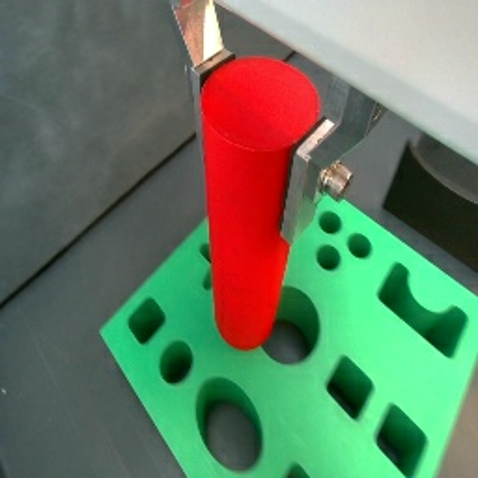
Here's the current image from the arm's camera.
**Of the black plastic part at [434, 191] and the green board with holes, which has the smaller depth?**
The green board with holes

